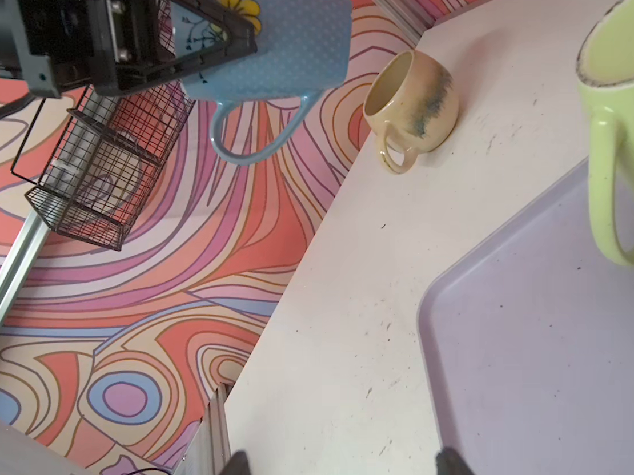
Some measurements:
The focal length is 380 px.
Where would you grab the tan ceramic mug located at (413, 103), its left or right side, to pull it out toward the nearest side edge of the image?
Right.

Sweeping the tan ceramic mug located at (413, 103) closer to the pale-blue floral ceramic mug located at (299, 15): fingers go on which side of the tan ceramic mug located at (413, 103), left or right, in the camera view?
Right.

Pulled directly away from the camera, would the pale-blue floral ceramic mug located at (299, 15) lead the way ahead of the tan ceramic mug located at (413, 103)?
No.

